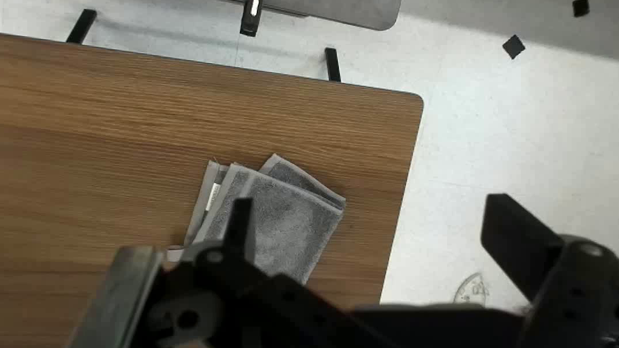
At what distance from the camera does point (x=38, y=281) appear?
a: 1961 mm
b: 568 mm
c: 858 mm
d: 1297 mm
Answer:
b
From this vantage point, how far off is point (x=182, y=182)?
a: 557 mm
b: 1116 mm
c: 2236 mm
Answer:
a
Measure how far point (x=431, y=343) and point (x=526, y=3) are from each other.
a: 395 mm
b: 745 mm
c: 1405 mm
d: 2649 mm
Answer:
c
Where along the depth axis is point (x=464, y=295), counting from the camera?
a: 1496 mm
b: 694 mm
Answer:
a
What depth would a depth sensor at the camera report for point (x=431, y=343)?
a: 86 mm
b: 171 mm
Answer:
a
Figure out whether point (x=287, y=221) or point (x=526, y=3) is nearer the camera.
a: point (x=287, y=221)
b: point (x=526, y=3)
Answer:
a
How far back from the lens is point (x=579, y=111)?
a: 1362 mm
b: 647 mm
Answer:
a
